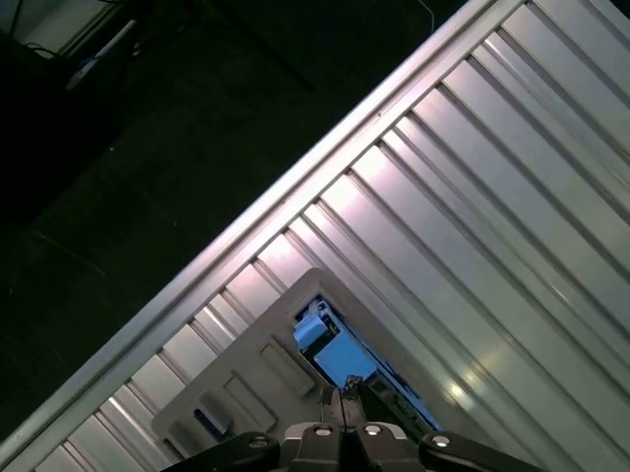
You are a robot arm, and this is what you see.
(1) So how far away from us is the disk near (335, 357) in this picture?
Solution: Roughly 19.8 centimeters.
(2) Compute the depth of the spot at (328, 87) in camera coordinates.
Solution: Close to 118.2 centimeters.
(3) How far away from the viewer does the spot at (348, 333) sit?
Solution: Looks like 20.4 centimeters.
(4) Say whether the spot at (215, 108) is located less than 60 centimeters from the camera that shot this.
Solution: no
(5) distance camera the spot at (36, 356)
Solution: Maybe 114.7 centimeters.
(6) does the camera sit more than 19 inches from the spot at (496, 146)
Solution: no
